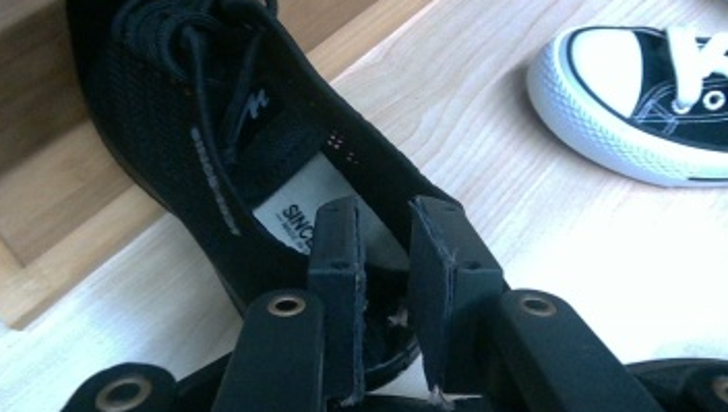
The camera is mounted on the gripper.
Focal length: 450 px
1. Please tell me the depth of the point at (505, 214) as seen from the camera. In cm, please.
Along the camera's viewing axis, the point at (505, 214) is 26.0cm out.
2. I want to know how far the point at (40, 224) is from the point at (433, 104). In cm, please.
The segment joining the point at (40, 224) and the point at (433, 104) has a length of 23.5cm.
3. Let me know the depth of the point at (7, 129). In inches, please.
The point at (7, 129) has a depth from the camera of 9.9in.
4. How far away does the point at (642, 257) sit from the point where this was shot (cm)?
Seen from the camera, the point at (642, 257) lies at a depth of 25.6cm.
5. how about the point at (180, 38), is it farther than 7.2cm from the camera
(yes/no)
Yes
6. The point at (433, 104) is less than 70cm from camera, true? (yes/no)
Yes
